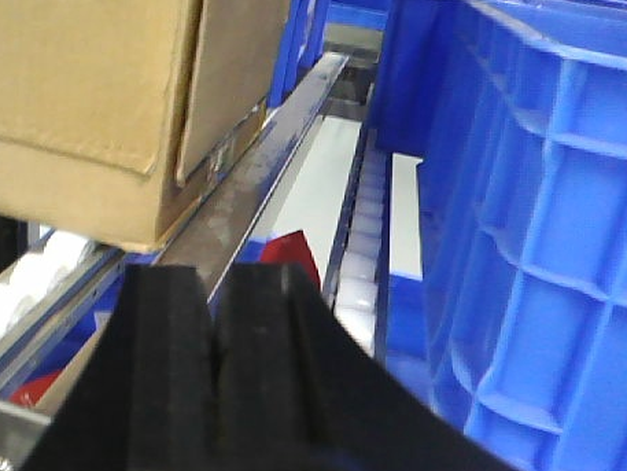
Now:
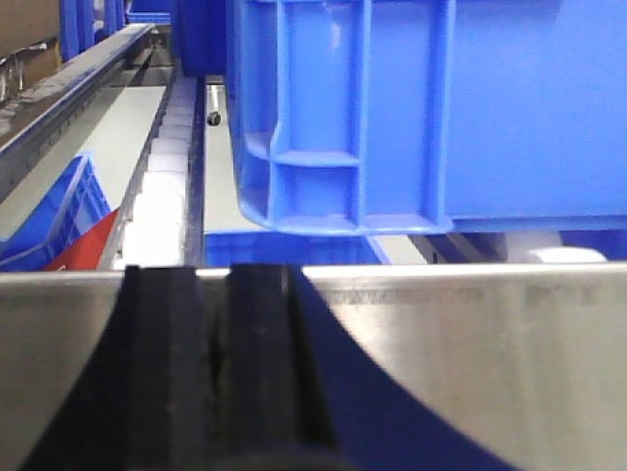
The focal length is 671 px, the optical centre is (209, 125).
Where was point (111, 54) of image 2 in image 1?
[311, 113]
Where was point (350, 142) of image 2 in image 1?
[556, 405]
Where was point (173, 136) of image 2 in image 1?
[364, 257]
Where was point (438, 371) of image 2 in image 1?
out of view
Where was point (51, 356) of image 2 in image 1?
out of view
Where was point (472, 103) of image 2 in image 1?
out of view
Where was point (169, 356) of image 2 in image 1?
on the gripper
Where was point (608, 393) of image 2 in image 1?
out of view
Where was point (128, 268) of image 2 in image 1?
on the gripper
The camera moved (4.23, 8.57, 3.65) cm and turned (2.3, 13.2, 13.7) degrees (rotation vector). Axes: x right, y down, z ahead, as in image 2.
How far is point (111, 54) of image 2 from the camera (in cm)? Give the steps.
Same point in image 1: (311, 113)
Lens distortion: small
With the camera's turn undone = (311, 113) rotated by (-2.3, -13.2, -13.7) degrees = (154, 135)
Disparity in y = 135 - 54 = 81 px
Pixels from centre = 135 - 125 = 10 px
Depth = (focal length * move down - pixels from centre * move ahead) / disparity = (671 * 8.57 - 10 * 3.65) / 81 = (5750.47 - 36.5) / 81 = 5713.97 / 81 = 70.5 cm
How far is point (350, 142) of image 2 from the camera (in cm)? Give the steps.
Same point in image 1: (556, 405)
Lens distortion: small
With the camera's turn undone = (556, 405) rotated by (-2.3, -13.2, -13.7) degrees = (436, 343)
Disparity in y = 343 - 142 = 201 px
Pixels from centre = 343 - 125 = 218 px
Depth = (focal length * move down - pixels from centre * move ahead) / disparity = (671 * 8.57 - 218 * 3.65) / 201 = (5750.47 - 795.7) / 201 = 4954.77 / 201 = 24.7 cm
